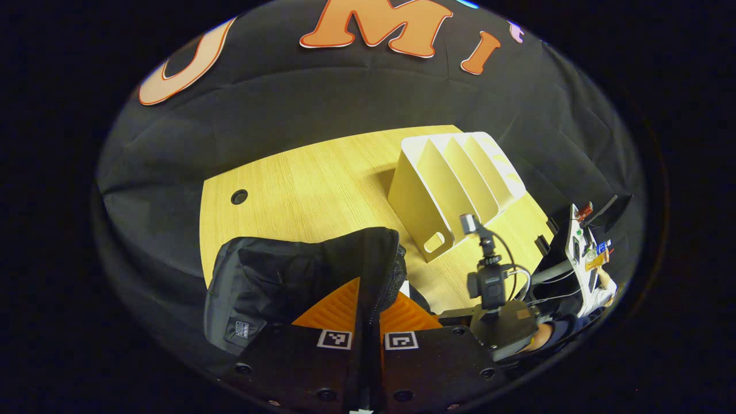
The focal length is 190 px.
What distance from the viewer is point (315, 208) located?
1.457 ft

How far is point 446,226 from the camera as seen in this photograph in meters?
0.297

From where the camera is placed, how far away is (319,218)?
0.430m

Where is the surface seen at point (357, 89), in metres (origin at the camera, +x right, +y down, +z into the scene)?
(-0.026, -0.388, 0.414)

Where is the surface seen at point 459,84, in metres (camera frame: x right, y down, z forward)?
(0.361, -0.559, 0.479)

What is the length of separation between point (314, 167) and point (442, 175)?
36.1cm

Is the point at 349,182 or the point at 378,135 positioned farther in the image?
the point at 378,135

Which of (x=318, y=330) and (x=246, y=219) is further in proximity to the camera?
(x=246, y=219)

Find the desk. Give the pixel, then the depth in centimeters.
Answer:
[299,190], 47.1 centimeters

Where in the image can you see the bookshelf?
(454, 183)

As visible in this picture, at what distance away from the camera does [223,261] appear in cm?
27.1

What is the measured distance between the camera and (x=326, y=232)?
412mm

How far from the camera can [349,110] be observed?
0.485 metres

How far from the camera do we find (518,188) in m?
0.371

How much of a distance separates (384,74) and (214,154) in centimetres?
56.7

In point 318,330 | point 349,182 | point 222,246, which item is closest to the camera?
point 318,330

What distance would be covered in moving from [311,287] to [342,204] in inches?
9.54

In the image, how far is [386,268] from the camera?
11.8 cm

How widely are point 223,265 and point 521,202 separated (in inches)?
38.03
